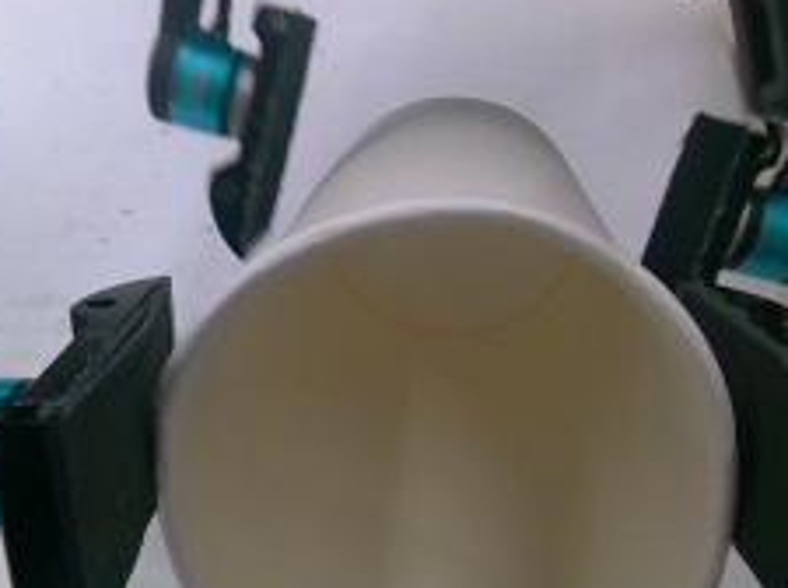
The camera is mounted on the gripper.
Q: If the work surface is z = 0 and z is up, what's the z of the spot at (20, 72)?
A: 0.0 cm.
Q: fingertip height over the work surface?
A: 10.6 cm.
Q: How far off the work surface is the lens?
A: 20.5 cm.
